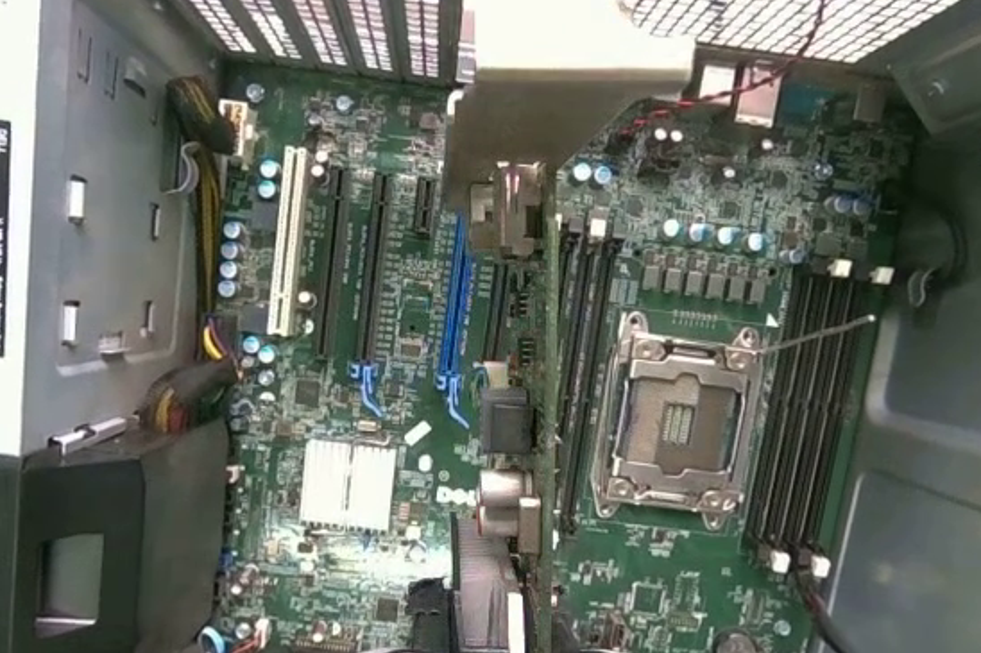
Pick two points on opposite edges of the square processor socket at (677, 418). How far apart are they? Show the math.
Actual span ~ 8.3 cm
Endpoints: (665, 506), (688, 340)
Span in pixels = sqrt((688 - 665)**2 + (506 - 340)**2) = 168 px
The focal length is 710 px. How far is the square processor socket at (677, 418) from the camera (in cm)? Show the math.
Depth = focal length * actual span / span in pixels = 710 * 8.3 / 168 = 35.1 cm
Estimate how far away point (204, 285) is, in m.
0.332
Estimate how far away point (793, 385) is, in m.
0.347
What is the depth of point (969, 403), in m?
0.287
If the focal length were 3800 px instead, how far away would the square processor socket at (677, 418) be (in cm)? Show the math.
Depth = focal length * actual span / span in pixels = 3800 * 8.3 / 168 = 187.7 cm
